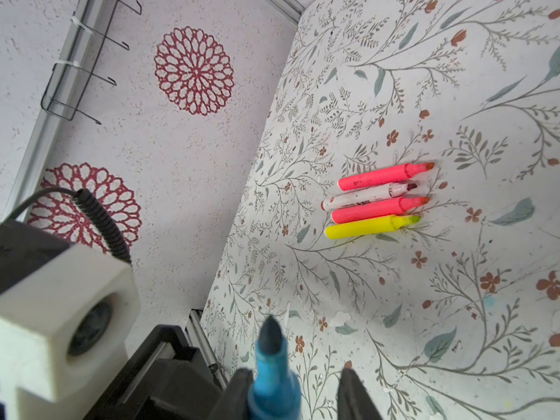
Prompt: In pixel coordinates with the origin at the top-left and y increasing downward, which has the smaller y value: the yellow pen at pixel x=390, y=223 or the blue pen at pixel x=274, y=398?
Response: the yellow pen

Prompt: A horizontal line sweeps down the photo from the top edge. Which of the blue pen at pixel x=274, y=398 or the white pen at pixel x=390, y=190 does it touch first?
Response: the white pen

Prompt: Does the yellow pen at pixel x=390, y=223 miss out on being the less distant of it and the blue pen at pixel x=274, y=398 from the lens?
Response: yes

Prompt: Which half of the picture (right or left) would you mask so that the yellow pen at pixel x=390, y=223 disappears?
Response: right

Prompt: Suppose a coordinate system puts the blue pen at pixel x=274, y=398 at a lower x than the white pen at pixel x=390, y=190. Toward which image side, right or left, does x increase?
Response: right

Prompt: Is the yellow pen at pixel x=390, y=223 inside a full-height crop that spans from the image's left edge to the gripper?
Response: no

